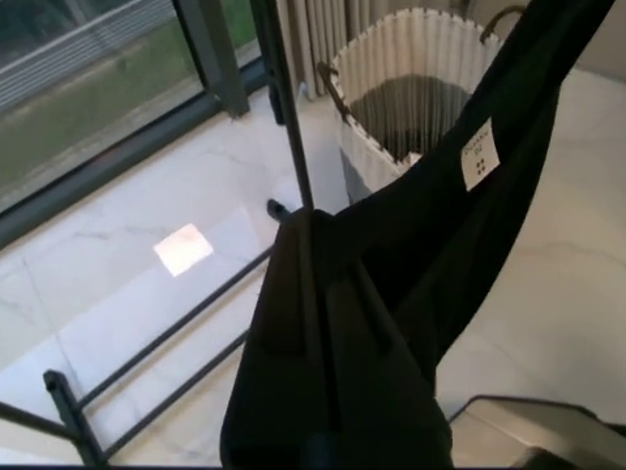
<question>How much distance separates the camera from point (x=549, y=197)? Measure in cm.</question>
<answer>Around 118.3 cm.</answer>
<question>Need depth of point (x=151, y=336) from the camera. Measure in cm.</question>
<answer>Roughly 103.5 cm.</answer>
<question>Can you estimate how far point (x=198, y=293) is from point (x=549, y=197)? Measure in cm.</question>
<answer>Just about 96.1 cm.</answer>
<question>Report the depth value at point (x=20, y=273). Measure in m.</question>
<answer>It's 1.182 m away.</answer>
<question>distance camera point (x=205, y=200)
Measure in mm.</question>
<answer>Close to 1286 mm.</answer>
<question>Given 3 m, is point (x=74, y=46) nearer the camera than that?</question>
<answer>yep</answer>
